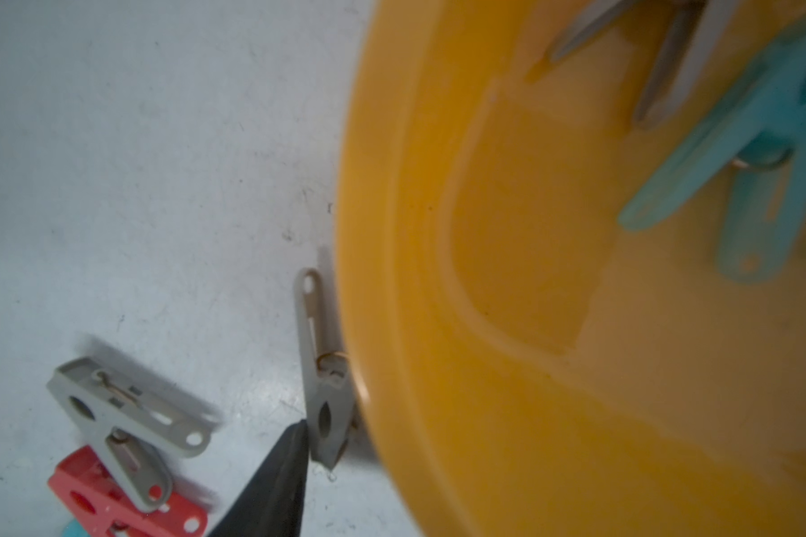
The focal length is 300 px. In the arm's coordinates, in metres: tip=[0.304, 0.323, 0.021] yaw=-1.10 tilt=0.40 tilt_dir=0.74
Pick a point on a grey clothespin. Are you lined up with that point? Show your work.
Grey clothespin: at (125, 420)
Spot straight below the gripper: (375, 428)
Gap right in the image ≈ -0.085 m
Gap up in the image ≈ 0.001 m
Image right, in the arm's axes = (cos(yaw), sin(yaw)) = (cos(-1.10), sin(-1.10)) = (0.454, -0.891)
Image up, in the arm's axes = (-sin(yaw), cos(yaw)) = (0.891, 0.454)
Move = gap right × image right + gap up × image up = -0.085 × (0.454, -0.891) + 0.001 × (0.891, 0.454) = (-0.038, 0.076) m
New position = tip + move = (0.304, 0.323) + (-0.038, 0.076) = (0.266, 0.399) m
Length of the move = √((-0.038)² + 0.076²) = 0.085 m
Lined up (within 0.02 m)? 0.085 ≥ 0.02, so no
